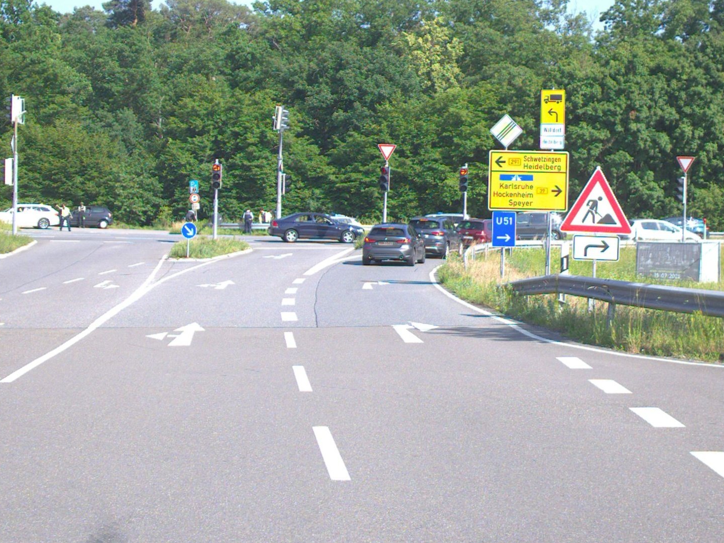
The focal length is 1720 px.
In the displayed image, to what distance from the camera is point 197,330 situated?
2493 centimetres

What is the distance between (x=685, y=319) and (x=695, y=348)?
5.99 ft

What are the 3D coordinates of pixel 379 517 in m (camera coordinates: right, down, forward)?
(0.09, 1.30, 9.13)

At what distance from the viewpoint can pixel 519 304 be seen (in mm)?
29953

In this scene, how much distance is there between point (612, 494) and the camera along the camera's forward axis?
32.8 ft

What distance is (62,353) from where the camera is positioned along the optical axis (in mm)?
20718

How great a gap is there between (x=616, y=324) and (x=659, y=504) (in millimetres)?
13479

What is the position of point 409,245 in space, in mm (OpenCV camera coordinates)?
(1618, -901, 58551)

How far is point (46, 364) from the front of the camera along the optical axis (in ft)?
62.4

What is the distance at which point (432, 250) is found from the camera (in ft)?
194

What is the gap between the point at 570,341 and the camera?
74.7 feet

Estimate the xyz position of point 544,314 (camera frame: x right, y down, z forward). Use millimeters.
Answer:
(2906, 680, 27361)

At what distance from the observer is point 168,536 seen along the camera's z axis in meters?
8.52

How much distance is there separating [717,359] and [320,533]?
12203 mm

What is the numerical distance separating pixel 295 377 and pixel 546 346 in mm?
5426

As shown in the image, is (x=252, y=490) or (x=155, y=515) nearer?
(x=155, y=515)

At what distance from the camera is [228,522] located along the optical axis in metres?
8.93

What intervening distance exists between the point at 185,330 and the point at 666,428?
500 inches

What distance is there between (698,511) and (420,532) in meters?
1.69
